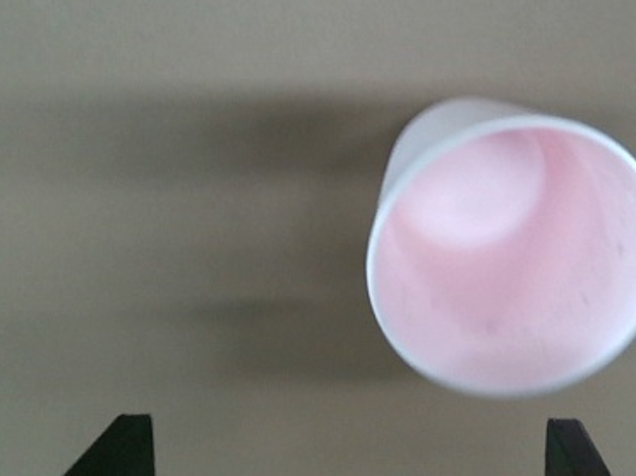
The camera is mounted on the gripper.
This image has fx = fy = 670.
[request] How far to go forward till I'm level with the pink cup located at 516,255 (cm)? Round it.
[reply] The along-axis distance from the fingertips to the pink cup located at 516,255 works out to 8 cm.
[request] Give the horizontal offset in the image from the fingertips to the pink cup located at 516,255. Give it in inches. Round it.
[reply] The lateral move that lines the hand up with the pink cup located at 516,255 is 2 in to the right.
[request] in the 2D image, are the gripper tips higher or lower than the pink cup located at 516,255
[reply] The gripper tips are lower in the 2D image.
